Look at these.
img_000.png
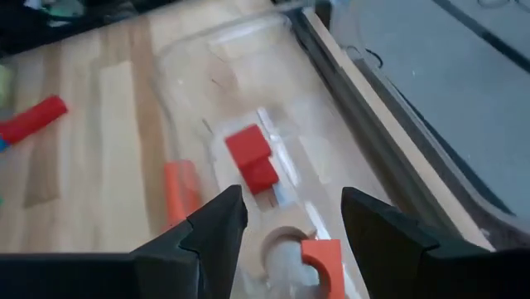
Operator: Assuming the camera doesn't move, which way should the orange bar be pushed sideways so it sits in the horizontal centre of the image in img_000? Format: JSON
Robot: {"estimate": "right"}
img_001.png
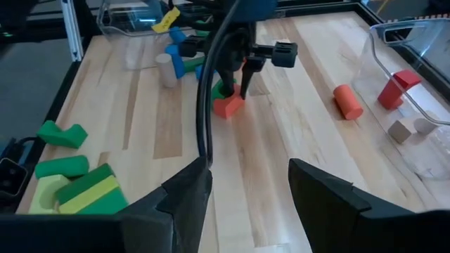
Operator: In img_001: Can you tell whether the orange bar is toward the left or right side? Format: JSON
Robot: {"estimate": "right"}
